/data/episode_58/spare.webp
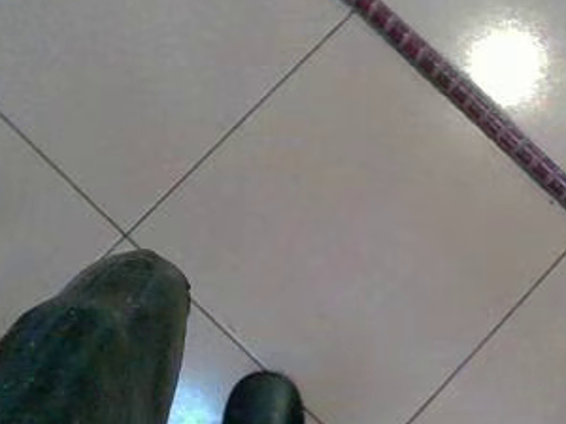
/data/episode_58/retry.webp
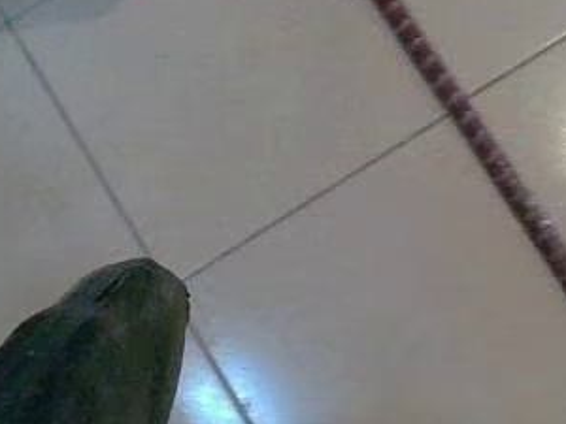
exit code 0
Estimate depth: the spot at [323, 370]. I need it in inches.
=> 24.9
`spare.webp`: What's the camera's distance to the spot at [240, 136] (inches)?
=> 26.4
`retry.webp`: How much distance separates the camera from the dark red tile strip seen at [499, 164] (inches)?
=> 24.6
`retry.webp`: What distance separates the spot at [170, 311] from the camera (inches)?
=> 3.9
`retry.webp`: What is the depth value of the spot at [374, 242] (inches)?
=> 25.1
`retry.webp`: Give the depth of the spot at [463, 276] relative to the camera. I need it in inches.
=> 24.5
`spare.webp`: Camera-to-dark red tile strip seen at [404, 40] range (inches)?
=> 26.8
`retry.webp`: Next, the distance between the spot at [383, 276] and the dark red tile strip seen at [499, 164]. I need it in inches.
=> 5.2
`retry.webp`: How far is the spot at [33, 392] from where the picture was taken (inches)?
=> 2.7
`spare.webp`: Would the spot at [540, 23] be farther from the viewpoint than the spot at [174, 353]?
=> Yes.
